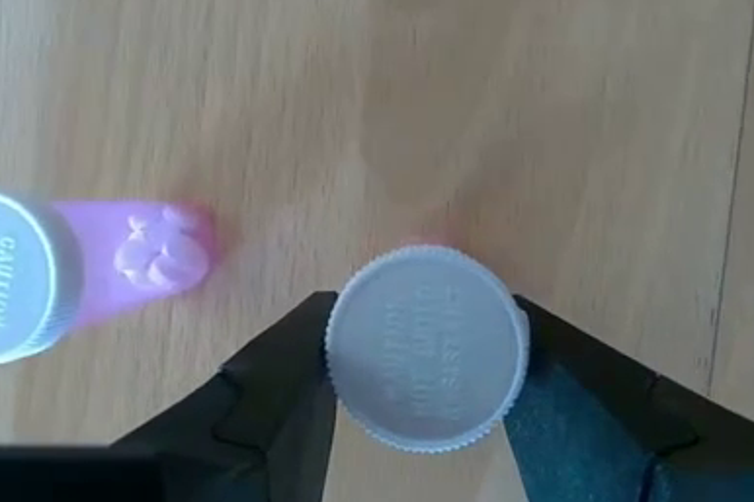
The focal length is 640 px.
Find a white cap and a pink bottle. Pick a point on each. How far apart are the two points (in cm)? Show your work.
White cap: pixel (428, 333), depth ≈ 8.5 cm
Pink bottle: pixel (28, 268), depth ≈ 9.2 cm
Gap across the image ≈ 5.8 cm
Depth gap = 9.2 - 8.5 = 0.7 cm
Total distance = sqrt(gap across the image^2 + depth gap^2) = sqrt(5.8^2 + 0.7^2) = 5.8 cm
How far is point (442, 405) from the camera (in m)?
0.09
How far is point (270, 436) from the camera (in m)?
0.06
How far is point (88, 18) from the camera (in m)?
0.16
